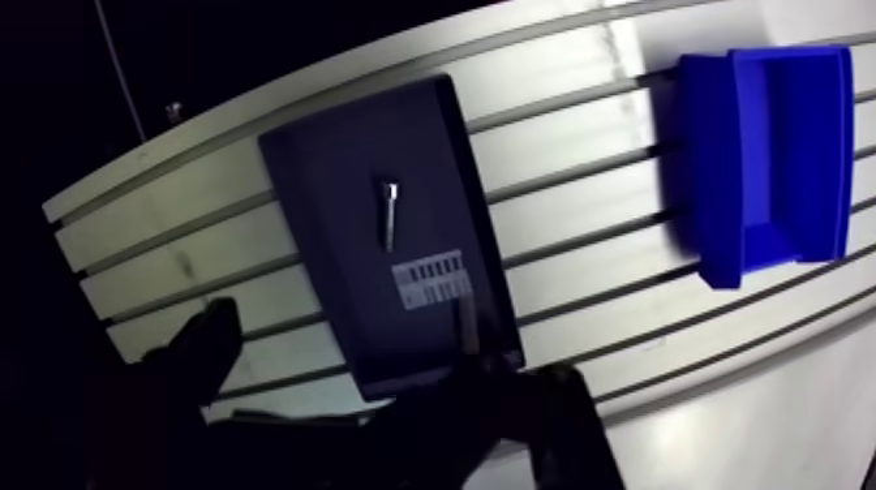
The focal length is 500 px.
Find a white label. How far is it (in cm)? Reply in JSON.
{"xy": [433, 283], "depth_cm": 35.3}
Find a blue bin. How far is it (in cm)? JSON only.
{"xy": [768, 98], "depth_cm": 29.8}
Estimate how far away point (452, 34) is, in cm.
29.4
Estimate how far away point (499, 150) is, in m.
0.323
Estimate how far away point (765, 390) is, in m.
0.391
